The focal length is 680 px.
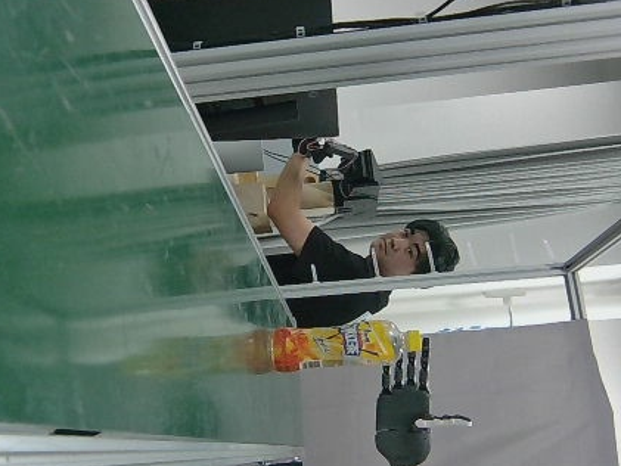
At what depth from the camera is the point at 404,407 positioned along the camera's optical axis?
4.531 feet

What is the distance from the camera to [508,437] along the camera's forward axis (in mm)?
1712

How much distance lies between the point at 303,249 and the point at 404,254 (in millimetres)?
302

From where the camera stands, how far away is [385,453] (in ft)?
4.525

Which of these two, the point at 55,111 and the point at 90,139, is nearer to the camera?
the point at 55,111

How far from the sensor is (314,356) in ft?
3.511

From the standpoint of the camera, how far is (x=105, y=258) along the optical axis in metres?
0.298

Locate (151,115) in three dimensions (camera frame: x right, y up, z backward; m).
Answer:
(-0.095, 0.070, -0.403)

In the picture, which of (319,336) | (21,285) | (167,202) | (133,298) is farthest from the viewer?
(319,336)

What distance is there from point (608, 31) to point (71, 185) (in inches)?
24.45

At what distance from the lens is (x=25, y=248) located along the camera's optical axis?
0.219m

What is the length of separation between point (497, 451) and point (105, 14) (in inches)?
63.81

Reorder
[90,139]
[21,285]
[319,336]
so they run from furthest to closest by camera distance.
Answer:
[319,336] → [90,139] → [21,285]

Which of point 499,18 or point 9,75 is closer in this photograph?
point 9,75

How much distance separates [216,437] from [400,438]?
89.8cm

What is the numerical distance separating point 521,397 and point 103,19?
5.334 ft

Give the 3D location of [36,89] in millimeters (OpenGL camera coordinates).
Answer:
(-98, 51, -239)

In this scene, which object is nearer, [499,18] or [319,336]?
[499,18]

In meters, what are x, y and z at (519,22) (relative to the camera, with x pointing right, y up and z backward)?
(0.213, 0.214, -0.709)

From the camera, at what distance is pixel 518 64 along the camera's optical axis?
740 mm

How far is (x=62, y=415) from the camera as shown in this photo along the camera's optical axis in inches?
9.42

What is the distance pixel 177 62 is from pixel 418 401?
91.5 cm

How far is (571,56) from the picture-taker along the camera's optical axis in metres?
0.727
